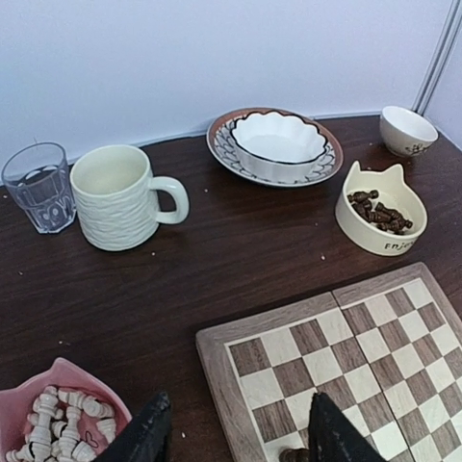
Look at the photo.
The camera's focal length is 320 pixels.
(1) For the fingers to point straight at the white mug at (104,173), how much horizontal and vertical travel is needed, in cm? Return JSON. Count right and down as positive.
Solution: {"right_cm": -16, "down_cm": -1}
(2) In order to align with the small bowl at (397,194), should the arm translate left or right? Return JSON.
Solution: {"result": "right"}
(3) does the board at (384,344) fall within 50 cm of gripper tips
Return JSON.
Solution: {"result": true}
(4) Is the white mug at (104,173) still farther away than 13 cm along the line the tool tip is pointing? Return JSON.
Solution: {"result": true}
(5) How much approach distance remains between the fingertips and the small bowl at (397,194), in cm? Return JSON.
Solution: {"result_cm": 37}
